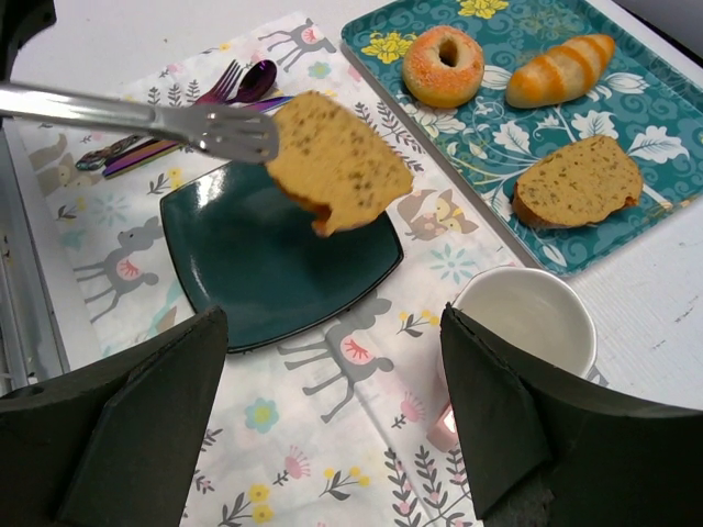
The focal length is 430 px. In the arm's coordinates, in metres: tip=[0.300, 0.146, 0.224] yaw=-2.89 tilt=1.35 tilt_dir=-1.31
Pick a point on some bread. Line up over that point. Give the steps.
Bread: at (589, 180)
Where the gripper would land: (351, 408)
Error right in the picture ≈ 0.212 m
Error up in the picture ≈ 0.189 m
Picture right, in the arm's axes = (cos(yaw), sin(yaw)) = (cos(-2.89), sin(-2.89)) = (-0.969, -0.249)
Picture up, in the arm's axes = (-sin(yaw), cos(yaw)) = (0.249, -0.969)
Move = error right × picture right + error up × picture up = 0.212 × (-0.969, -0.249) + 0.189 × (0.249, -0.969) = (-0.158, -0.236) m
New position = tip + move = (0.300, 0.146) + (-0.158, -0.236) = (0.142, -0.090) m
Distance to move = √((-0.158)² + (-0.236)²) = 0.284 m
Lined up before moving (within 0.02 m)? 0.284 ≥ 0.02, so no
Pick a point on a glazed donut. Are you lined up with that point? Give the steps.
Glazed donut: at (443, 63)
Where the gripper would land: (351, 408)
Error right in the picture ≈ 0.097 m
Error up in the picture ≈ 0.353 m
Picture right, in the arm's axes = (cos(yaw), sin(yaw)) = (cos(-2.89), sin(-2.89)) = (-0.969, -0.249)
Picture up, in the arm's axes = (-sin(yaw), cos(yaw)) = (0.249, -0.969)
Move = error right × picture right + error up × picture up = 0.097 × (-0.969, -0.249) + 0.353 × (0.249, -0.969) = (-0.006, -0.366) m
New position = tip + move = (0.300, 0.146) + (-0.006, -0.366) = (0.294, -0.220) m
Distance to move = √((-0.006)² + (-0.366)²) = 0.366 m
Lined up (within 0.02 m)? 0.366 ≥ 0.02, so no
